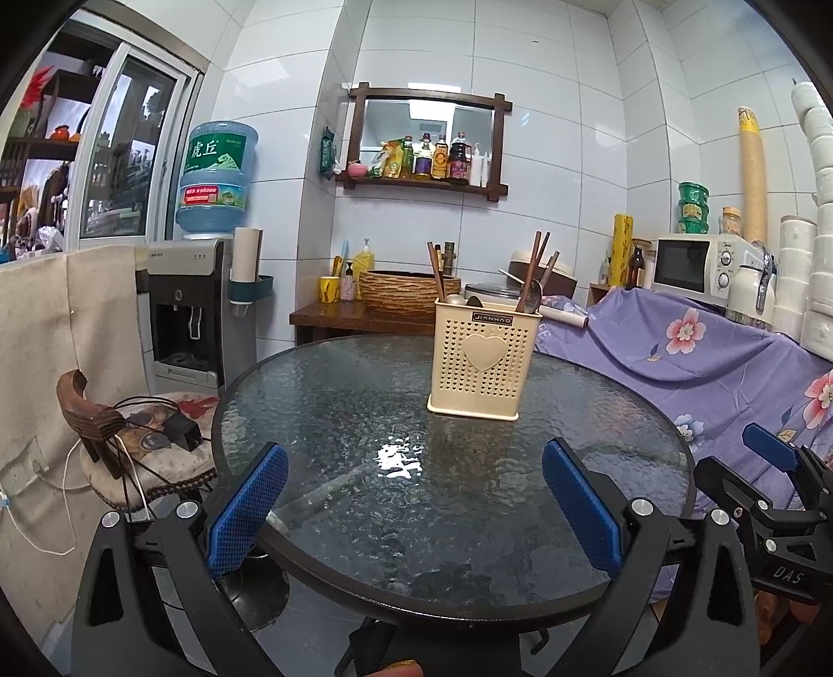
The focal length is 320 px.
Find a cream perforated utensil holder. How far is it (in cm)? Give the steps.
Location: (480, 360)
Edge pixels: (433, 355), (528, 364)
Size in the image = √((528 − 433)² + (364 − 355)²) = 95 px
True size ≈ 13.2 cm
Depth = focal length × true size ÷ size in the image = 320 × 13.2 ÷ 95 = 44.5 cm
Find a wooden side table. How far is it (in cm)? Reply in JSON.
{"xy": [338, 315], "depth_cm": 108.3}
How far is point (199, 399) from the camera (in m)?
0.59
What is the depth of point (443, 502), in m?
0.28
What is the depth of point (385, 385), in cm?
54.1
